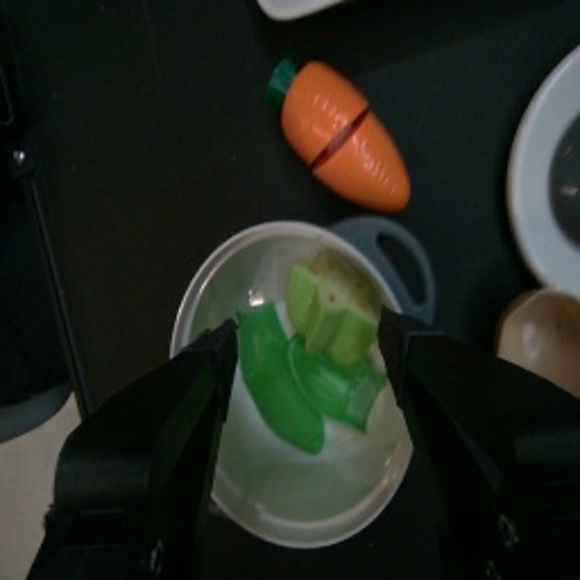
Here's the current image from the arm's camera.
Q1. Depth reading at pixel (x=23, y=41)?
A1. About 26.5 centimetres.

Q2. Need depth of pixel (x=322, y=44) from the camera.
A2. About 22.3 centimetres.

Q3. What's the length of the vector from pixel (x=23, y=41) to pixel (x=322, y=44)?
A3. About 22.6 centimetres.

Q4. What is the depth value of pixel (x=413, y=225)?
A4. About 22.2 centimetres.

